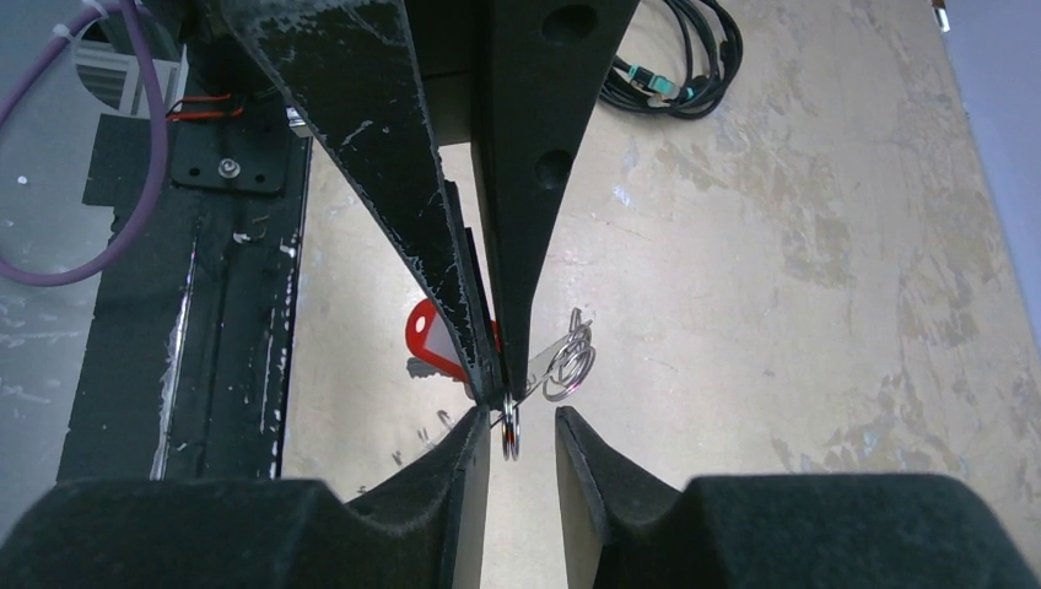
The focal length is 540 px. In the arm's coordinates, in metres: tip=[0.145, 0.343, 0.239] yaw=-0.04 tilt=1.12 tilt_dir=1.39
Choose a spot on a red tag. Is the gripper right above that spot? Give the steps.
Red tag: at (430, 338)
Where the gripper would land: (523, 395)
Gap right in the image ≈ -0.023 m
Gap up in the image ≈ 0.024 m
Image right, in the arm's axes = (cos(yaw), sin(yaw)) = (cos(-0.04), sin(-0.04)) = (0.999, -0.040)
Image up, in the arm's axes = (-sin(yaw), cos(yaw)) = (0.040, 0.999)
Move = gap right × image right + gap up × image up = -0.023 × (0.999, -0.040) + 0.024 × (0.040, 0.999) = (-0.022, 0.025) m
Target = tip + move = (0.145, 0.343) + (-0.022, 0.025) = (0.123, 0.368) m
Distance to move = √((-0.022)² + 0.025²) = 0.033 m
Lined up (within 0.02 m)? 0.033 ≥ 0.02, so no
